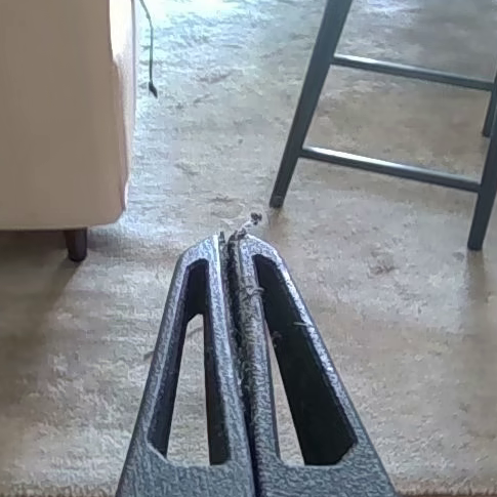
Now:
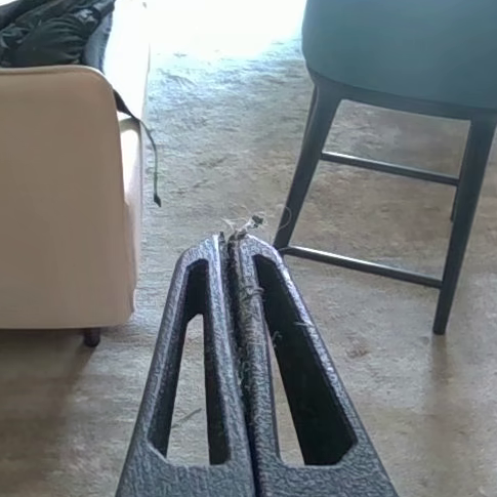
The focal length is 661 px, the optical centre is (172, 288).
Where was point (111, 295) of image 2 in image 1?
[98, 188]
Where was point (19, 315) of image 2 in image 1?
out of view
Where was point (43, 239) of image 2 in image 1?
[15, 102]
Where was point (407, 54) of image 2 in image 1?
out of view
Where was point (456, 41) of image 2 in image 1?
out of view
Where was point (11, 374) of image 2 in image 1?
out of view
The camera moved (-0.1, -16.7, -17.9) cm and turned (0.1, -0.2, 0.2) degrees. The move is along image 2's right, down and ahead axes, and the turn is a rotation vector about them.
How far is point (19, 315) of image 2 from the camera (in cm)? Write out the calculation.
Same point in image 1: out of view, so can't triangulate
Depth by eye ≈ 121.0 cm
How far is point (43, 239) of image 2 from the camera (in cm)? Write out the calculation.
Same point in image 1: (15, 102)
Lens distortion: small
With the camera's turn undone = (15, 102) rotated by (-0.1, 0.2, -0.2) degrees = (17, 104)
Disparity in y = 104 - 239 = -135 px
Pixels from centre = 104 - 288 = -184 px
Depth = (focal length · move down - pixels from centre · move ahead) / disparity = (661 · (-16.7) - (-184) · (-17.9)) / (-135) = (-11038.7 - 3293.6) / (-135) = -14332.3 / (-135) = 106.2 cm
